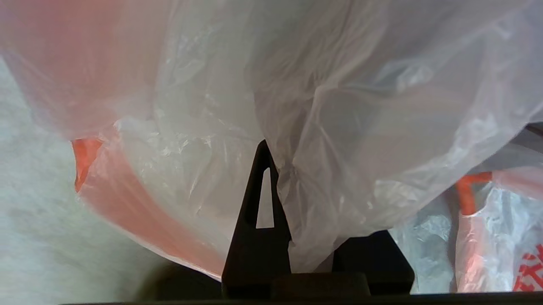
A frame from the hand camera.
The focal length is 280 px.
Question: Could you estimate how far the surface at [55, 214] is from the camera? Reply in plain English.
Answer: As far as I can tell, the surface at [55, 214] is 40.1cm from the camera.

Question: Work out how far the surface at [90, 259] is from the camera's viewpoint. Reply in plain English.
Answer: Looking through the camera, the surface at [90, 259] is about 47.8cm away.

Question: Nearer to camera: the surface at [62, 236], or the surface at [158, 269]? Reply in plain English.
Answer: When the surface at [62, 236] and the surface at [158, 269] are compared by distance to the camera, the closer is the surface at [62, 236].

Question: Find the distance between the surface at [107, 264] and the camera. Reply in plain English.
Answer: Seen from the camera, the surface at [107, 264] lies at a depth of 49.8cm.

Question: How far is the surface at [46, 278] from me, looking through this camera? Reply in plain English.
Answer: Looking through the camera, the surface at [46, 278] is about 48.6cm away.

